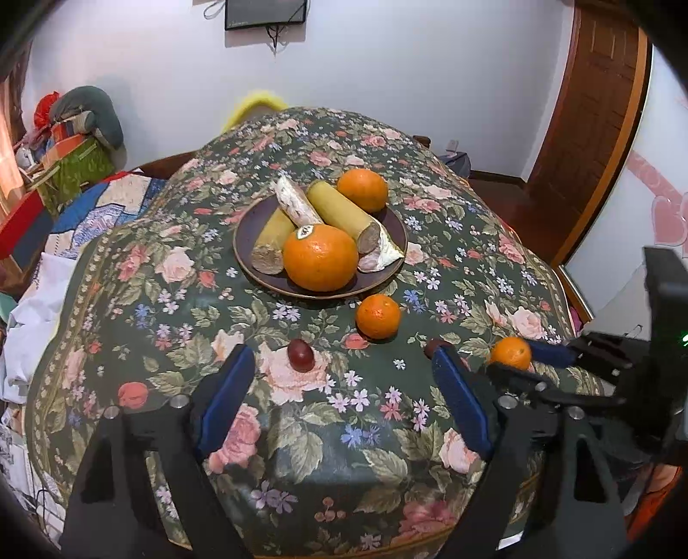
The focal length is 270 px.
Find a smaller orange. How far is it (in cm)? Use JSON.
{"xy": [362, 189], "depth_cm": 29.1}
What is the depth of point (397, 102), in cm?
130.8
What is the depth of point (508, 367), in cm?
14.9
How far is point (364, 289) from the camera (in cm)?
23.9
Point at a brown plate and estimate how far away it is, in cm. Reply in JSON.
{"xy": [257, 214], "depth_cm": 30.8}
